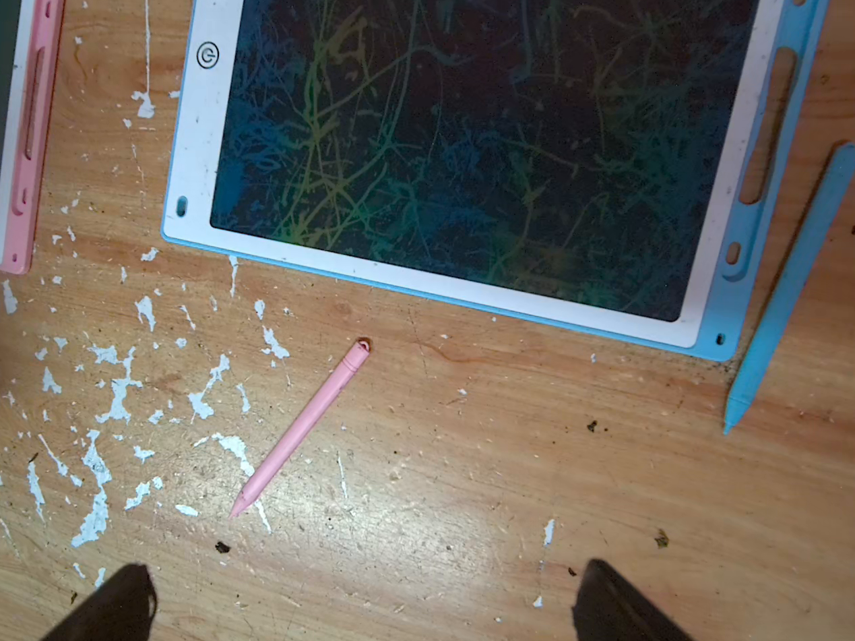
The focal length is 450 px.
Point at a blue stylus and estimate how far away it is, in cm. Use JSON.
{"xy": [796, 284], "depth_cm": 19.1}
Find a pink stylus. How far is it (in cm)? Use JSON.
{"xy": [300, 429], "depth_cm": 23.8}
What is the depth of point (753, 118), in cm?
19.1
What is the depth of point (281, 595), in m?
0.248
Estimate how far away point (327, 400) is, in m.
0.233
